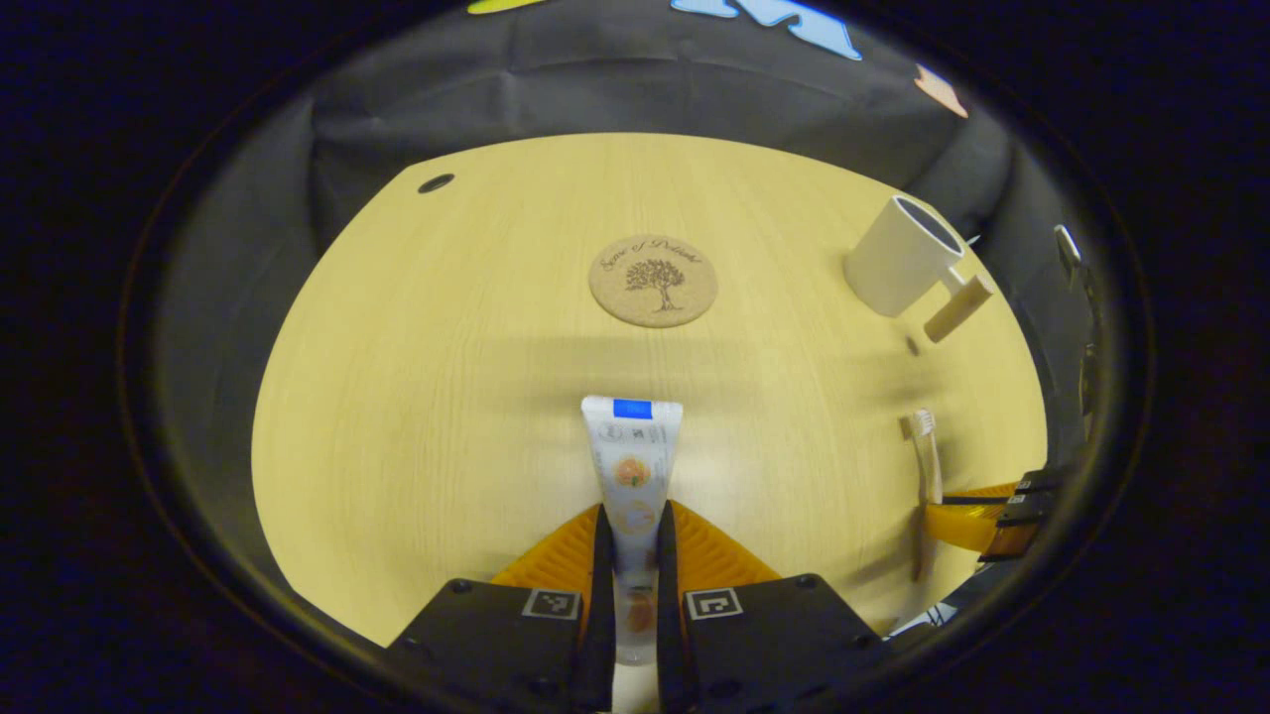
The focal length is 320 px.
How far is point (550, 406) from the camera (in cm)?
17.5
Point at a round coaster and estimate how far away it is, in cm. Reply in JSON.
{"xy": [655, 286], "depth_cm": 21.6}
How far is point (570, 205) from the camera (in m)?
0.262
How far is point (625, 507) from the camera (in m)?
0.112
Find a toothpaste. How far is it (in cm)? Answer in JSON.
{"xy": [632, 427], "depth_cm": 11.2}
